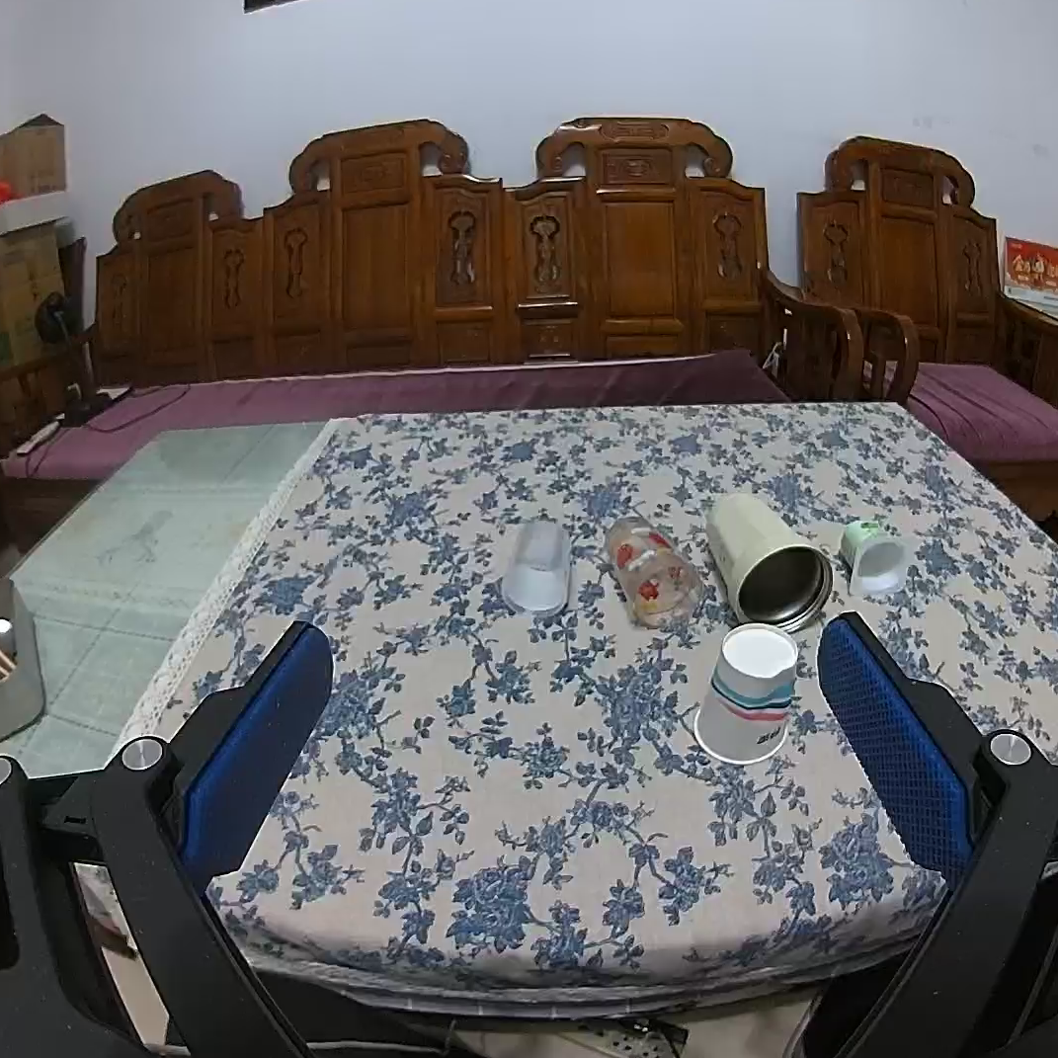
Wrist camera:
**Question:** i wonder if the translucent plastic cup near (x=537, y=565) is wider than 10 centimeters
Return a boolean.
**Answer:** False

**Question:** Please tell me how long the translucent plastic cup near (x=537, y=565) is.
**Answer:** 9.5 centimeters.

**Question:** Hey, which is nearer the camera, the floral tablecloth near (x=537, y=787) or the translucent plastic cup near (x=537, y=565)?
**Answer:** The floral tablecloth.

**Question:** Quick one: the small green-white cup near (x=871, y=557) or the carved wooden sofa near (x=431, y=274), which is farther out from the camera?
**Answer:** The carved wooden sofa.

